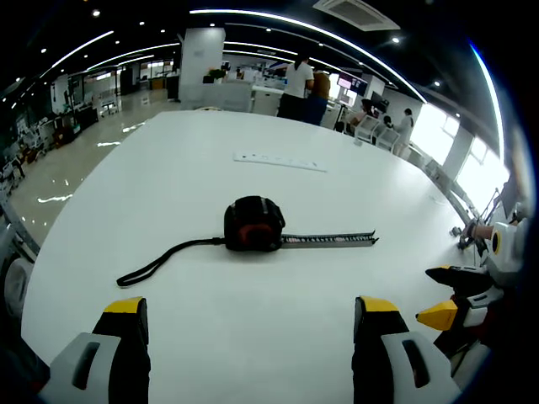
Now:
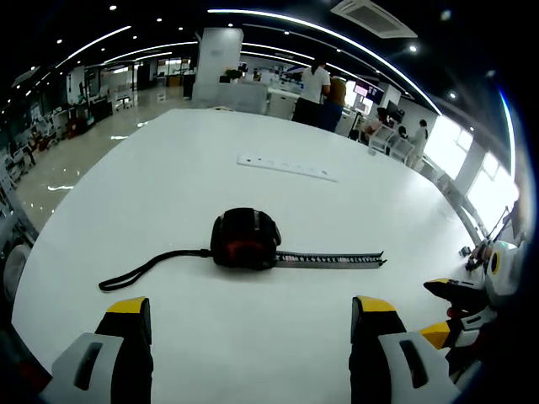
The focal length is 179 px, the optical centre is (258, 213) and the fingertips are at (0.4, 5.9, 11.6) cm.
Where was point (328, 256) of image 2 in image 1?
[326, 236]
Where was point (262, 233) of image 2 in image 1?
[270, 216]
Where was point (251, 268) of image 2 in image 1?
[260, 250]
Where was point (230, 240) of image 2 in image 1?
[242, 225]
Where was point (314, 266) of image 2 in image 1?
[314, 246]
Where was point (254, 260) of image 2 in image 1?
[264, 241]
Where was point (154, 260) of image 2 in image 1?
[170, 251]
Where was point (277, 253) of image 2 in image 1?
[282, 236]
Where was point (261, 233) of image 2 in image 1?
[269, 216]
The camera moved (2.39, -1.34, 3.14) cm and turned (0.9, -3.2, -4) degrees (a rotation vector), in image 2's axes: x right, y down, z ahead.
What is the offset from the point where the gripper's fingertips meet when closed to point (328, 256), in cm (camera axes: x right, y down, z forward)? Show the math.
Match in image 1: (326, 236)
Lens distortion: too large to triangulate
Estimated depth ≈ 28.3 cm
Right of the camera ≈ 11.9 cm
Down from the camera ≈ 7.3 cm
Offset = (right, down, depth) - fingertips = (11.9, 7.3, 28.3) - (0.4, 5.9, 11.6) = (11.5, 1.4, 16.7) cm
If I closed now, would that point be between the fingertips? no
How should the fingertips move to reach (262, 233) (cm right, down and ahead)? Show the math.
Match in image 1: (270, 216)
Lens distortion: small
With the camera's turn undone = (270, 216) rotated by (-0.9, 3.2, 4) degrees = (280, 220)
Parallax in x = 280 - 262 = 18 px
Pixels from centre = 280 - 258 = 22 px
Depth = (focal length · move right - pixels from centre · move ahead) / parallax = (179 · 2.39 - 22 · 3.14) / 18 = (427.81 - 69.08) / 18 = 358.73 / 18 = 19.9 cm
Right of the camera = (x - centre x) · depth / focal length = (262 - 258) · 19.9 / 179 = 0.4 cm
Down from the camera = (y - centre y) · depth / focal length = (233 - 213) · 19.9 / 179 = 2.2 cm
Offset = (right, down, depth) - fingertips = (0.4, 2.2, 19.9) - (0.4, 5.9, 11.6) = (0.0, -3.7, 8.3) cm
If I closed now, would that point be between the fingertips? no
